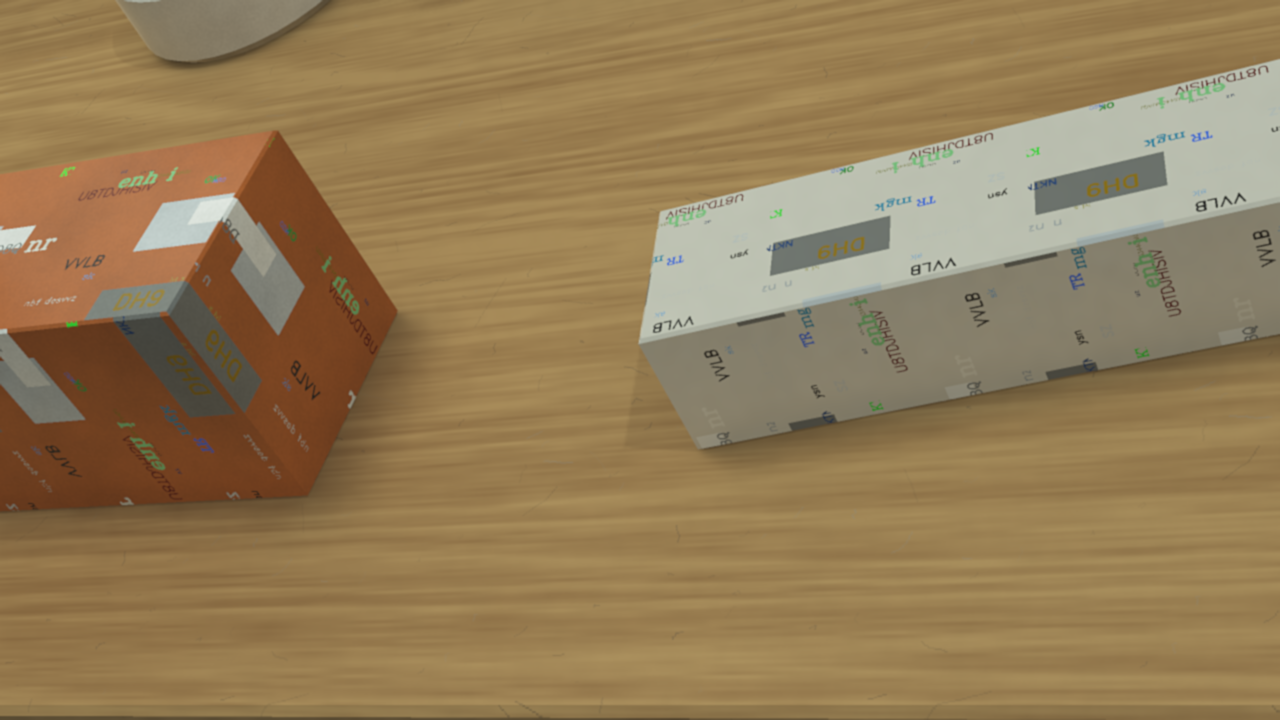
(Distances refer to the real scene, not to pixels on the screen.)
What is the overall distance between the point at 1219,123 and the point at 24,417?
0.315m

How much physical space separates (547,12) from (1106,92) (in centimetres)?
21.2

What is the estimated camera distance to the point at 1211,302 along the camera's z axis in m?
0.421

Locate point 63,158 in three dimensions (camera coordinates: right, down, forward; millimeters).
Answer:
(-208, -73, 714)

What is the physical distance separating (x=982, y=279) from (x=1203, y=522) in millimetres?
69

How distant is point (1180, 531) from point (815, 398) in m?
0.092

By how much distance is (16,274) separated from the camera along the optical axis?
520 millimetres

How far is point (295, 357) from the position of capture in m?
0.519

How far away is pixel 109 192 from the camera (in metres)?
0.531

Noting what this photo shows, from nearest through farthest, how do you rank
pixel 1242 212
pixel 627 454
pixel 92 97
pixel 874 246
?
pixel 1242 212
pixel 874 246
pixel 627 454
pixel 92 97

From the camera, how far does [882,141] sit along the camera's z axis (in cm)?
52.9

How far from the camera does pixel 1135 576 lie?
1.301 feet

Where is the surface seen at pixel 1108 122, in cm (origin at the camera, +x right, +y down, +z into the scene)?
(10.4, -5.2, 43.7)

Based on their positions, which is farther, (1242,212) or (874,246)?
(874,246)

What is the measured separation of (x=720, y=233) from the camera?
1.525 feet

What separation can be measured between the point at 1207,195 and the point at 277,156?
24.0 cm

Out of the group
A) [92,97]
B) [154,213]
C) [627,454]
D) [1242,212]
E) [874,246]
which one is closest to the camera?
[1242,212]

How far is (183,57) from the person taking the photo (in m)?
0.720

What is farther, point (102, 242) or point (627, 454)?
point (102, 242)

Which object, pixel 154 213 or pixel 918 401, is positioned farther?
pixel 154 213

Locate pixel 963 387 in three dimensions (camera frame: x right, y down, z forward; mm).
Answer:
(73, 6, 447)

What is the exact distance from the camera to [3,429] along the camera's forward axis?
1.762 feet

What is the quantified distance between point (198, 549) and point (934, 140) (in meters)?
0.222
